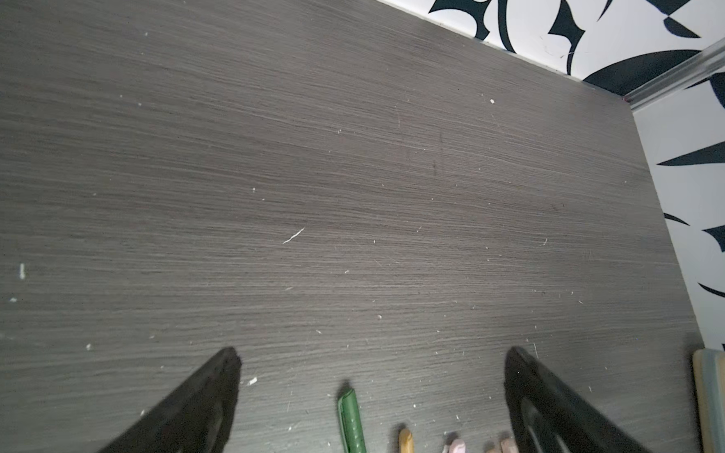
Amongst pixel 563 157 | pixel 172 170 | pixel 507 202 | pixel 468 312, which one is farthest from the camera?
pixel 563 157

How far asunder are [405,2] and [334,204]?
35.4cm

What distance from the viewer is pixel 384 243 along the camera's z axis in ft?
0.987

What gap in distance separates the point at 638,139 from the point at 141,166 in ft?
2.723

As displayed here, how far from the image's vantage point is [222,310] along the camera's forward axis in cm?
23.8

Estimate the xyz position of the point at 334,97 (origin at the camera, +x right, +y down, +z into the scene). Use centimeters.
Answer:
(-3.3, -14.6, 32.2)

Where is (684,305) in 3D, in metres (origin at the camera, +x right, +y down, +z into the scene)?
(0.545, 0.125, 0.461)

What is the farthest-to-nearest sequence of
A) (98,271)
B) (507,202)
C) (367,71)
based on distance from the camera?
1. (507,202)
2. (367,71)
3. (98,271)

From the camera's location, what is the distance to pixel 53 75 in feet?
0.766

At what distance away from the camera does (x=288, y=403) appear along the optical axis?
0.787 feet

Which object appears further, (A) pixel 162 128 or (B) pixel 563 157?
(B) pixel 563 157

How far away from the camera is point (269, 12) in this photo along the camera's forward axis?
319 millimetres

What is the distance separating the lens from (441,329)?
0.987 ft

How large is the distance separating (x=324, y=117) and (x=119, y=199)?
20.1cm

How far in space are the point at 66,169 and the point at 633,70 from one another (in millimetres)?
892

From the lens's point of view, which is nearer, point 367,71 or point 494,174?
point 367,71

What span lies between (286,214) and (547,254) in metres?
0.351

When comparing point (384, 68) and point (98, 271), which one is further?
point (384, 68)

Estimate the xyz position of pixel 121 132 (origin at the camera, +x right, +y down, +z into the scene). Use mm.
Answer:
(-211, -78, 241)

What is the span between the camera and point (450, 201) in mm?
344

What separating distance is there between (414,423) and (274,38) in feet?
1.351

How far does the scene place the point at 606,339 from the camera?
1.246 ft

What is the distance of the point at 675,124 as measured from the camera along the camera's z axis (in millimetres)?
538
